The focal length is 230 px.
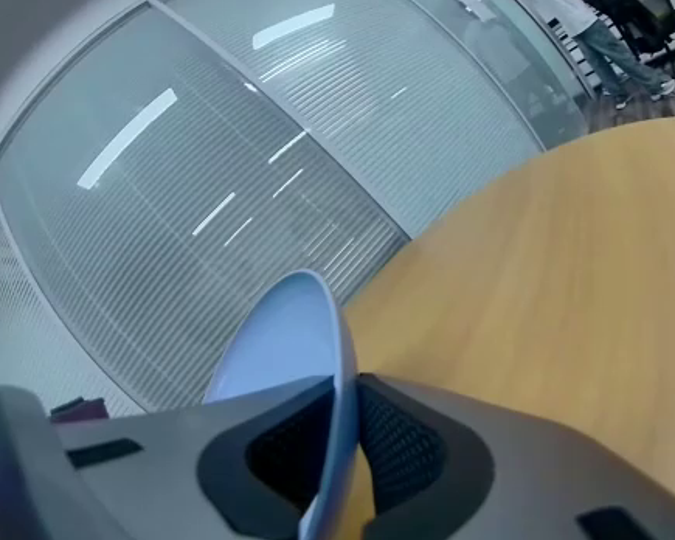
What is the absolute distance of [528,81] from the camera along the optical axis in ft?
3.33

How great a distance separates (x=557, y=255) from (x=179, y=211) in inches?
35.61

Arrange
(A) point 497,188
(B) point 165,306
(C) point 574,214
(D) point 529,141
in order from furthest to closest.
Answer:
(D) point 529,141
(B) point 165,306
(A) point 497,188
(C) point 574,214

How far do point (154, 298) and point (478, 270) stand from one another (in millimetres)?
875

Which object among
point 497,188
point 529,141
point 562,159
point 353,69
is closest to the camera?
point 562,159

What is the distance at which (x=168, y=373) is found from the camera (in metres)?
0.66

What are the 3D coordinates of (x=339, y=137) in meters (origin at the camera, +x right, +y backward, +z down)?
(0.000, -0.750, -0.464)

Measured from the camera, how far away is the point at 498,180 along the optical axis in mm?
483

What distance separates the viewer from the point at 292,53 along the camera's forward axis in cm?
70.4

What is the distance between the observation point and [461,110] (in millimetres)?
869

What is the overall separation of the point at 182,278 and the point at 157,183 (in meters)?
0.32

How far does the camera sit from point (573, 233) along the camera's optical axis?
206mm

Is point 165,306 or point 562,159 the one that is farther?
point 165,306

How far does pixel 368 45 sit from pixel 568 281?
115.8 cm

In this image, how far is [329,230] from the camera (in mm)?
763

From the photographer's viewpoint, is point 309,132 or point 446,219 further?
point 309,132

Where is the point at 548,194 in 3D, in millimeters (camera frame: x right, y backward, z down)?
(349, -290, -125)

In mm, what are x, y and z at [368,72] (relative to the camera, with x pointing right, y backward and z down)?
(112, -770, -805)

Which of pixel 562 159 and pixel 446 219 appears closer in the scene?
pixel 562 159

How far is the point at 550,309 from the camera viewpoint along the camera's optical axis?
18.2cm

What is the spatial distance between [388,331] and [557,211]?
349 millimetres

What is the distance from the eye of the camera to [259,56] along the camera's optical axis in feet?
2.23

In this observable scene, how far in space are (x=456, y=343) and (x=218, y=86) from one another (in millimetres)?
1027
